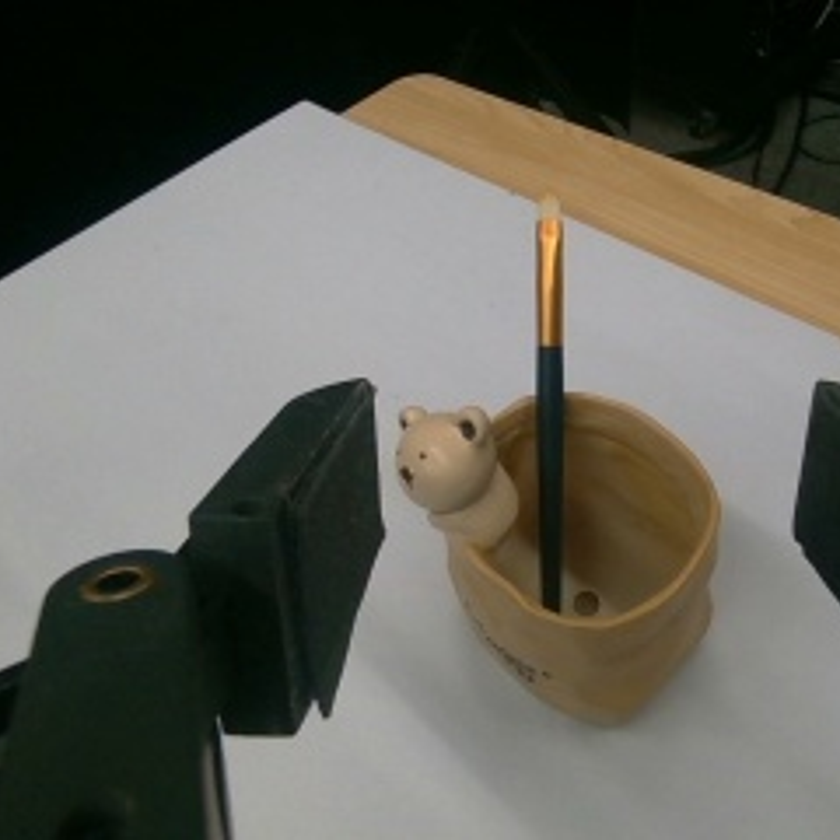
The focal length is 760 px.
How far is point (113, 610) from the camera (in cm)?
6.4
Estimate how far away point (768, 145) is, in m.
1.61
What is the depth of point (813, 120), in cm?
164.7
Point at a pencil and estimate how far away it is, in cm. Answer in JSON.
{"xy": [551, 218], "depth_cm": 21.1}
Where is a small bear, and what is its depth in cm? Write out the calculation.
Position in the image: (456, 484)
Opposite edges: (400, 477), (509, 477)
Size in pixels = 509 − 400 = 109 px
True size ≈ 2.9 cm
Depth = focal length × true size ÷ size in pixels = 760 × 2.9 ÷ 109 = 20.2 cm
